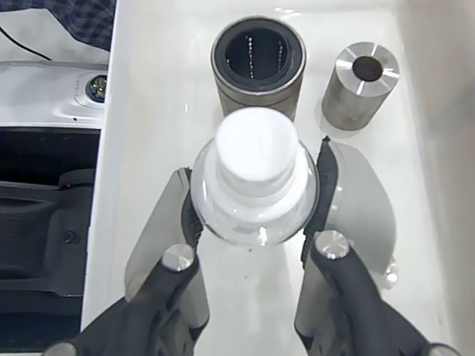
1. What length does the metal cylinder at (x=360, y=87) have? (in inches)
close to 2.4 inches
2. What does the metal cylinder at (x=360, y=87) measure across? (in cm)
My estimate is 3.5 centimeters.
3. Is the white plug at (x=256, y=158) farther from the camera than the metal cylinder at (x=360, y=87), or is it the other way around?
The metal cylinder is the more distant one.
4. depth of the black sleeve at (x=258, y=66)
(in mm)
212 millimeters or so.
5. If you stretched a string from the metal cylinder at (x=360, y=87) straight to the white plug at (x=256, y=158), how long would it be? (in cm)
It's about 13.3 centimeters.
